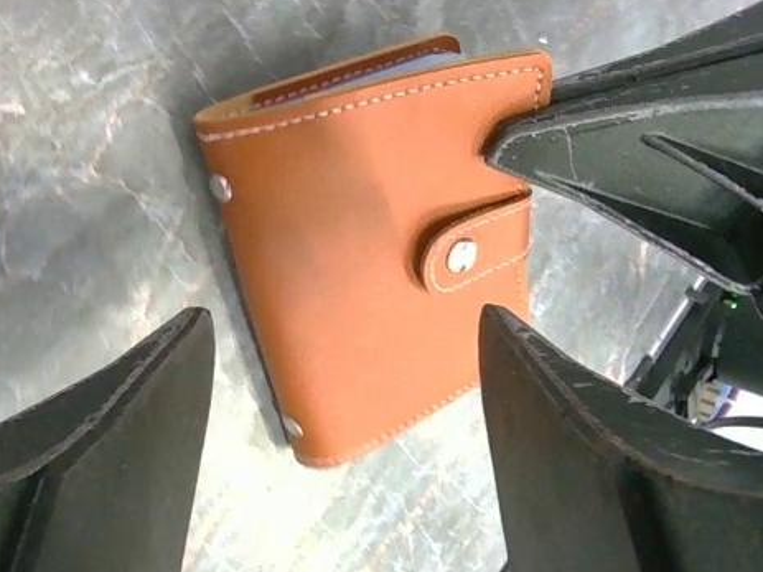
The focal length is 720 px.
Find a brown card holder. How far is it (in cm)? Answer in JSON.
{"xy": [378, 225], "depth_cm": 17.1}
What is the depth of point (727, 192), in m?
0.177
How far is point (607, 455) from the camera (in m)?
0.073
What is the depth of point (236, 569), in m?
0.203
